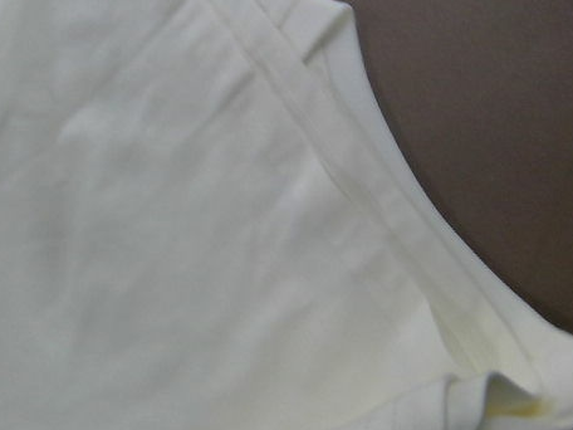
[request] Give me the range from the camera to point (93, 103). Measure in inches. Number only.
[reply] 11.0
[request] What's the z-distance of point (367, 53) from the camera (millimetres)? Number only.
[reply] 246
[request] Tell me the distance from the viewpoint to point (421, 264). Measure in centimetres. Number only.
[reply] 23.6
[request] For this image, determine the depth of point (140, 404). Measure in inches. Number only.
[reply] 10.5
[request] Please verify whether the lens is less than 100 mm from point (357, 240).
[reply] no
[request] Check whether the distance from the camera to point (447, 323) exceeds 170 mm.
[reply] yes
